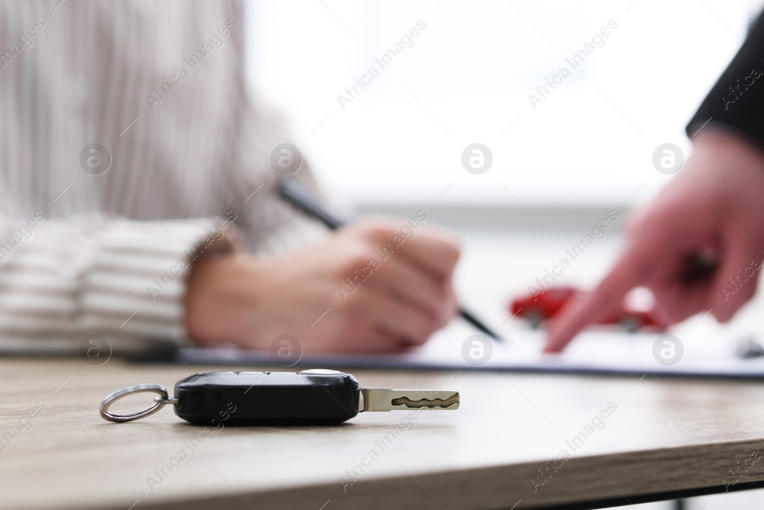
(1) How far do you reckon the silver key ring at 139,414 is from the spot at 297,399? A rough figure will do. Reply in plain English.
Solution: Taking depth into account, the silver key ring at 139,414 and the spot at 297,399 are 7 cm apart.
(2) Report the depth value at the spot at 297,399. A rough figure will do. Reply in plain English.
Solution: From the lens, the spot at 297,399 is about 33 cm away.
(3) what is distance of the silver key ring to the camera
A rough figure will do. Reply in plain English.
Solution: The silver key ring appears at a camera distance of 34 cm.
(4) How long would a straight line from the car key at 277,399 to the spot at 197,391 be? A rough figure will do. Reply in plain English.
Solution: distance from the car key at 277,399 to the spot at 197,391 is roughly 3 cm
